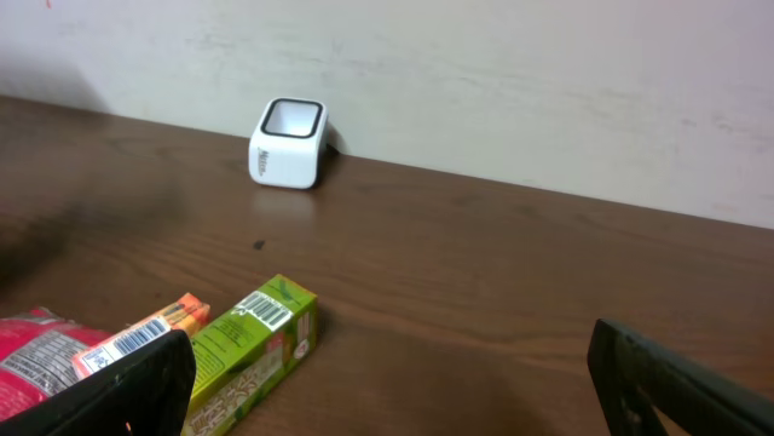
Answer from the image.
> How far left or right should I steer the arm to line up with the scanner at <288, 143>? Report lengths in cm. Number only. Count right as positive.
-11.8
> Q: lateral offset of the green box at <247, 345> from the end effector's fingertips. Report lengths in cm. Number only. Count right as positive.
-7.7
> Along the approach axis, how far is the scanner at <288, 143> ahead of the jaws? Report lengths in cm. Number only.
39.7
